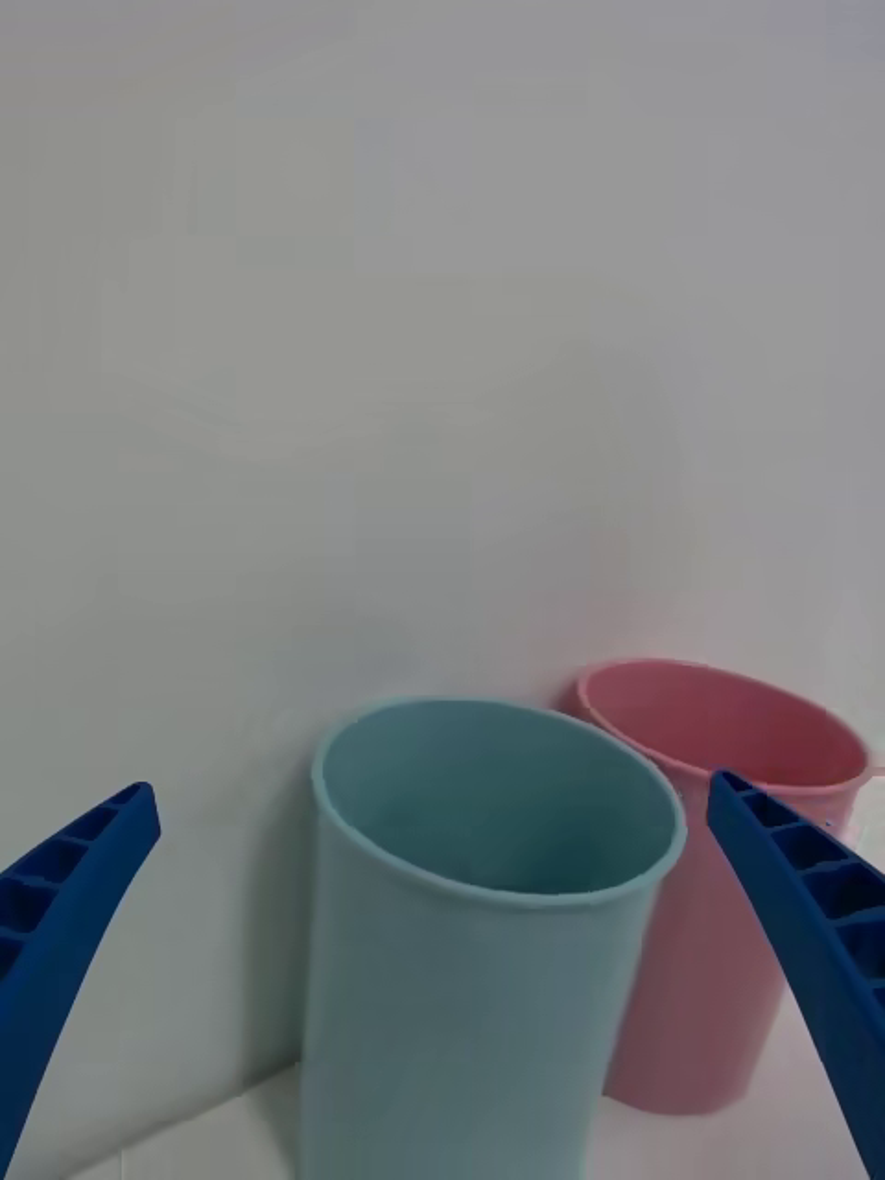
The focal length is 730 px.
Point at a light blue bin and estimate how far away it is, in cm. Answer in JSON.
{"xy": [482, 979], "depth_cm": 26.5}
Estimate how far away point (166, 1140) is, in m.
0.372
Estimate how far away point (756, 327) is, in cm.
47.7
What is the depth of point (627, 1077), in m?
0.416
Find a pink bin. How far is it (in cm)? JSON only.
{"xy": [738, 738], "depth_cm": 49.5}
